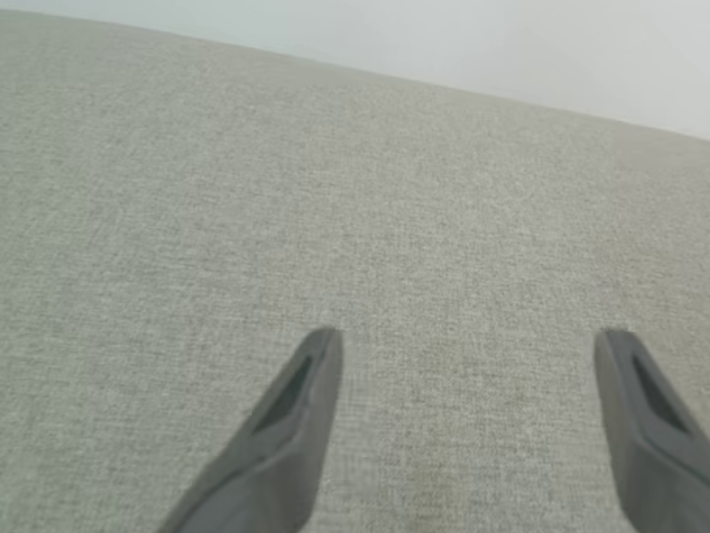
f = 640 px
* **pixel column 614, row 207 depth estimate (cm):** 28.7
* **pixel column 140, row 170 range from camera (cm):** 26.5
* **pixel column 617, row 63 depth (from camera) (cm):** 55.5
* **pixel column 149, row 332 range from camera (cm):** 20.1
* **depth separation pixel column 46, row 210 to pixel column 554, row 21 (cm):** 29.6
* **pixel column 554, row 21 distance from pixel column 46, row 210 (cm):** 45.1
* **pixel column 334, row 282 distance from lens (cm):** 22.4
